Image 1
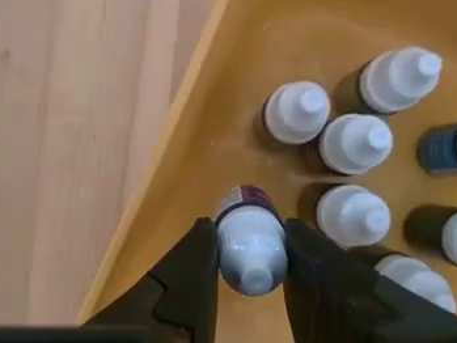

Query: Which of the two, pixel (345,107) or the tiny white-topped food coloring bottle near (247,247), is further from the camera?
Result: Pixel (345,107).
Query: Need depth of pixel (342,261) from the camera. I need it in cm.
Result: 8.0 centimeters.
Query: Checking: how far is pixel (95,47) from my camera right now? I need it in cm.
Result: 15.0 centimeters.
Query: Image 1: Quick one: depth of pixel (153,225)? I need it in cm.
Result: 13.9 centimeters.
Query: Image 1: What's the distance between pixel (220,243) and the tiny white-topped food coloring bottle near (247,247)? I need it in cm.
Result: 0.8 centimeters.
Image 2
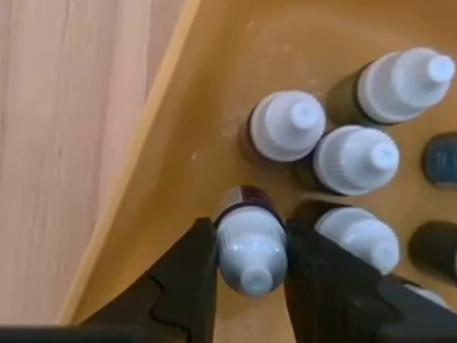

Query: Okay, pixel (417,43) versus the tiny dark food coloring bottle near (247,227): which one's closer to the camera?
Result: The tiny dark food coloring bottle near (247,227).
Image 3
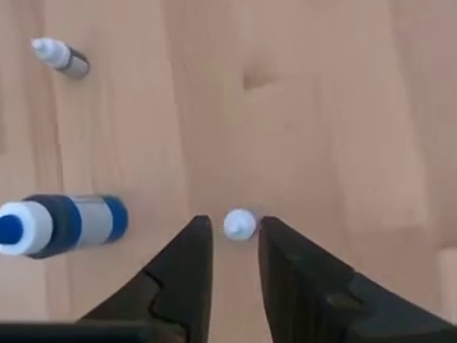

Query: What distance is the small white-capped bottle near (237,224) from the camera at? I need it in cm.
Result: 25.3 centimeters.
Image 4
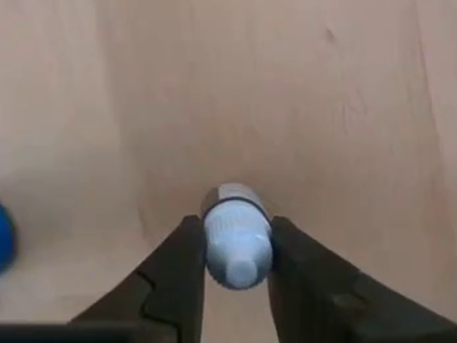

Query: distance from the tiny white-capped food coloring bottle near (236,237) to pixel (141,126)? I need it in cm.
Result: 6.3 centimeters.
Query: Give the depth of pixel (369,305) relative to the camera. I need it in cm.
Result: 6.5 centimeters.
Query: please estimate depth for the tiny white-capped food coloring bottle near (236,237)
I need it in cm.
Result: 9.2 centimeters.
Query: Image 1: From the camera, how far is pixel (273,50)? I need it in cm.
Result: 15.0 centimeters.
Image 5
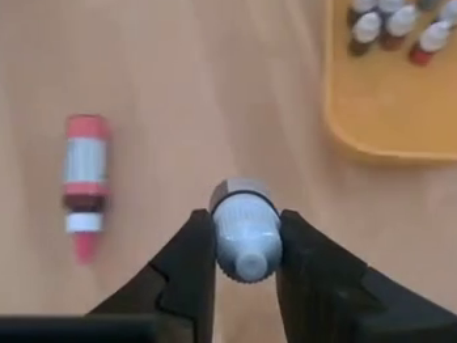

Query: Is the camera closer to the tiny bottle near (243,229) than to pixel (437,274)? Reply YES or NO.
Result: YES.
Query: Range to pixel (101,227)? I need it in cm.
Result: 35.4 centimeters.
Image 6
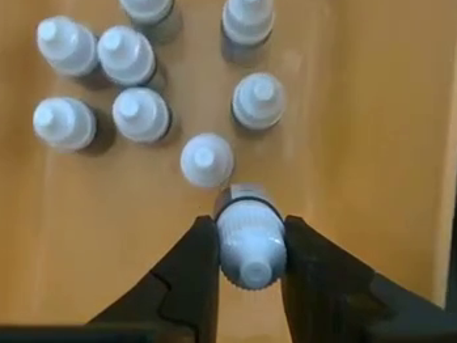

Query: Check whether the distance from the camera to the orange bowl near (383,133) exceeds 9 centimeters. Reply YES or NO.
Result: YES.
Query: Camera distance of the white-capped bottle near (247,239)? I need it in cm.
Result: 8.9 centimeters.
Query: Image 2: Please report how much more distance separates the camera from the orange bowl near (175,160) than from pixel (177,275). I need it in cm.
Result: 4.5 centimeters.
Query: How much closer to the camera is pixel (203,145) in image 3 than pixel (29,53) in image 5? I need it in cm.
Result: 11.8 centimeters.
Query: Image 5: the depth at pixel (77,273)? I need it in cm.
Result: 34.7 centimeters.
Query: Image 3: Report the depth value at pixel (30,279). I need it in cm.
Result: 30.3 centimeters.
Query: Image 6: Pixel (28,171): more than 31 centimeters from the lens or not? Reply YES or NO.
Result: NO.
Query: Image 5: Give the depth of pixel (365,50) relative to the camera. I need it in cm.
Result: 36.8 centimeters.
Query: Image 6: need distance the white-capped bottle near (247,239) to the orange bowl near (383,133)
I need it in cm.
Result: 6.5 centimeters.
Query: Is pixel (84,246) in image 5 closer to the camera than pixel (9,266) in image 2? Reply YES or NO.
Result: NO.
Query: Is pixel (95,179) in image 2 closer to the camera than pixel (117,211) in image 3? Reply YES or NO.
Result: YES.
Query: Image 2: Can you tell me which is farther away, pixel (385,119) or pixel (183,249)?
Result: Pixel (385,119).
